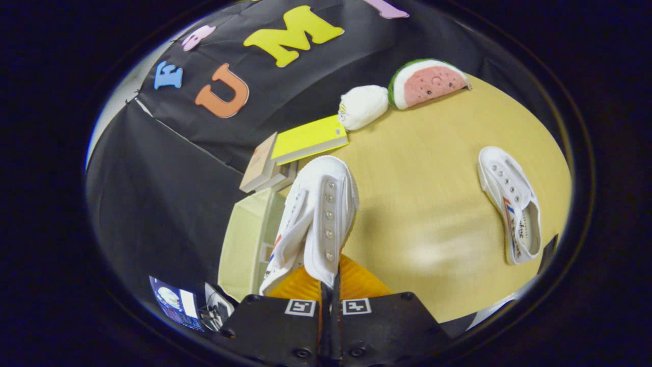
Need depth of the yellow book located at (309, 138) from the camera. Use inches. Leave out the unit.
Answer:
21.2
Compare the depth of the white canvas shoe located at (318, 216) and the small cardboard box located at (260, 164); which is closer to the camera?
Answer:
white canvas shoe
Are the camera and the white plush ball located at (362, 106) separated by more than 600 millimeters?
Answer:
nope
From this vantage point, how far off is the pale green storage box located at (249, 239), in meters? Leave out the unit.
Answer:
0.406
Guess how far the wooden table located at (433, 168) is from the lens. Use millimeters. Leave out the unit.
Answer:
296
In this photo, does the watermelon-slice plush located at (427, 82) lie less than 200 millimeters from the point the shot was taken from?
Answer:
nope
